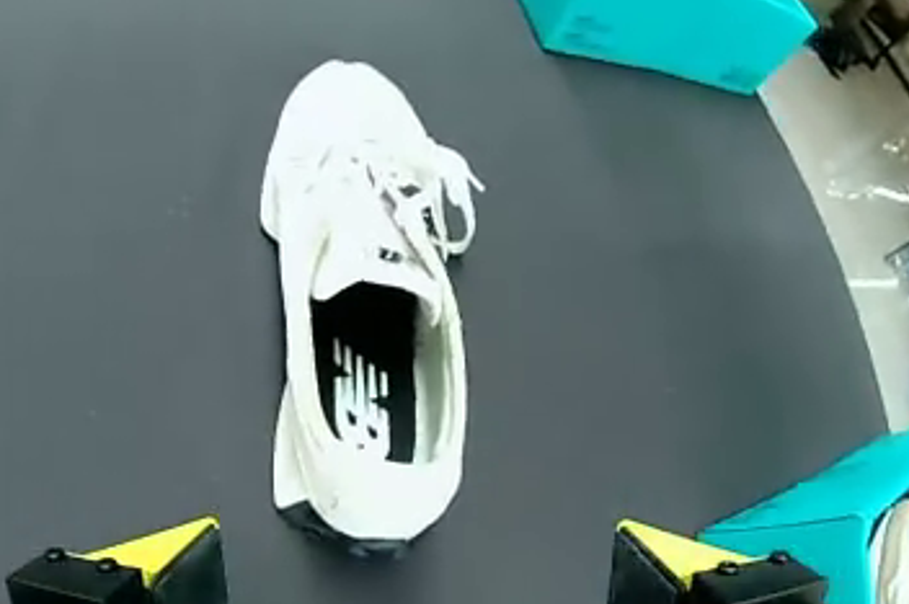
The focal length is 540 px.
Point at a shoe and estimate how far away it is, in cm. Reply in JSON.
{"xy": [360, 200], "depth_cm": 24.3}
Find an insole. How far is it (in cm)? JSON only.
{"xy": [365, 329], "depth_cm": 27.4}
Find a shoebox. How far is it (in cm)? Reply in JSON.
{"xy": [685, 1], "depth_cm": 38.1}
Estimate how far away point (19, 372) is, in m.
0.257
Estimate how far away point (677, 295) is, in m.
0.384
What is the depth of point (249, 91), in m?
0.357
